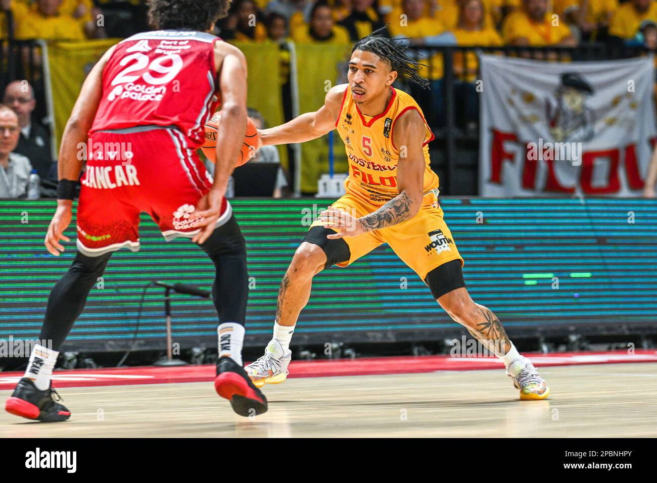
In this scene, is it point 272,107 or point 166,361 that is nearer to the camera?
point 166,361

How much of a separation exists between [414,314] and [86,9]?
5125 mm

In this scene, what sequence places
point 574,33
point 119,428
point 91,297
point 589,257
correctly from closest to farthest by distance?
1. point 119,428
2. point 91,297
3. point 589,257
4. point 574,33

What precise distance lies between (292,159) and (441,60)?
2.11 metres

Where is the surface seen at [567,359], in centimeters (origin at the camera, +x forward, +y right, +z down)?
(793, 203, 101)

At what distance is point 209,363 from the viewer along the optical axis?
311 inches

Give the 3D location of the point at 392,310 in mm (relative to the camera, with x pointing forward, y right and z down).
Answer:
(8406, 580, 626)

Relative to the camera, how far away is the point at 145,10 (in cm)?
1058

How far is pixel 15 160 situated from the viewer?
26.7ft

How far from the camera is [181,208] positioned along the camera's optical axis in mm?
3742

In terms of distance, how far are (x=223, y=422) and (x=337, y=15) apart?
8098 mm

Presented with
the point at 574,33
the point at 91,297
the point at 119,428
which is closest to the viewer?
the point at 119,428

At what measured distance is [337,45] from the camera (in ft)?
33.1

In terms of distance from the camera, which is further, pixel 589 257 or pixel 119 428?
pixel 589 257

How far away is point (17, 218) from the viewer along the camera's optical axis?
7453 millimetres

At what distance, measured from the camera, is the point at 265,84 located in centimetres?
992

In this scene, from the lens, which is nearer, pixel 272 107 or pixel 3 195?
pixel 3 195

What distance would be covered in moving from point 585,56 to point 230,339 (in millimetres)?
8667

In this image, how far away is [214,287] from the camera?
154 inches

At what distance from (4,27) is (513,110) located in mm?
5545

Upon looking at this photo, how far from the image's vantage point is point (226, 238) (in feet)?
12.7

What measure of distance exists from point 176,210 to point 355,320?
4.68 metres

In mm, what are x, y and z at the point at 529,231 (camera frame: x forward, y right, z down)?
(8953, 1931, -99)
